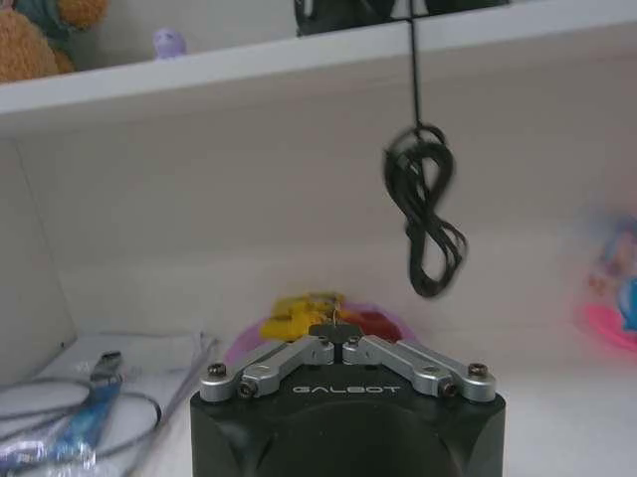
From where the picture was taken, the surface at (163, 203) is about 52.9 centimetres away.
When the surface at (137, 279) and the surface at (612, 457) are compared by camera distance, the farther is the surface at (137, 279).
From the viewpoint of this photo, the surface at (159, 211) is 53.4 centimetres away.
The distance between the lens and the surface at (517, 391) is 41.3 centimetres.
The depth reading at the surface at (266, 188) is 50.9 centimetres.
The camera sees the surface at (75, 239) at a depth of 56.1 centimetres.
